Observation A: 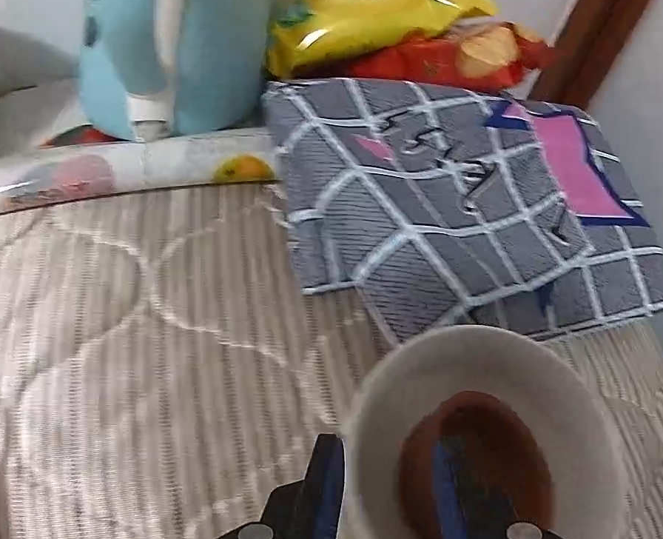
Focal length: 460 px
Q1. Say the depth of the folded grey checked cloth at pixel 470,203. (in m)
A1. 0.263

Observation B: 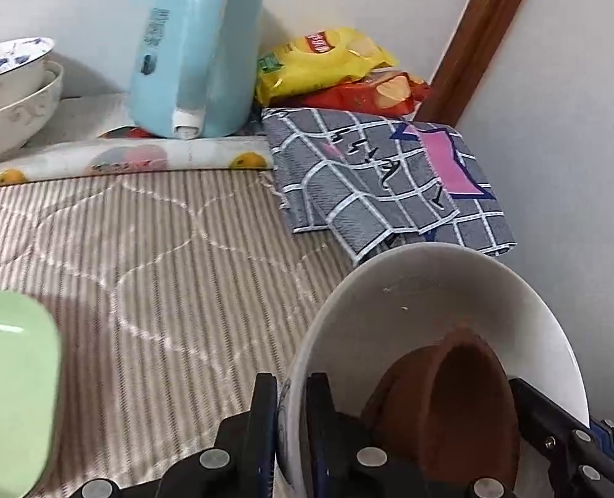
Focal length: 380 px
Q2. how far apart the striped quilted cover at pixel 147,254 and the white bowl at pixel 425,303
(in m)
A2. 0.232

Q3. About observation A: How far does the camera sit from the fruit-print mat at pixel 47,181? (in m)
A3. 0.243

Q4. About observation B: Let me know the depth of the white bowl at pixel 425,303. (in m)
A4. 0.138

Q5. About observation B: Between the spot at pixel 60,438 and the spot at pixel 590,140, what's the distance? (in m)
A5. 0.639

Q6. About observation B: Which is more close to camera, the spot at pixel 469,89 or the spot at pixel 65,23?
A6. spot at pixel 65,23

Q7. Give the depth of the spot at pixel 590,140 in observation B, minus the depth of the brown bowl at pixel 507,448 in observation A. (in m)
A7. 0.220

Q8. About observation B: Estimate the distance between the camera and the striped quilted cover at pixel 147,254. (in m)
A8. 0.291

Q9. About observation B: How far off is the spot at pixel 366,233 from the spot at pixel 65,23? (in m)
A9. 0.448

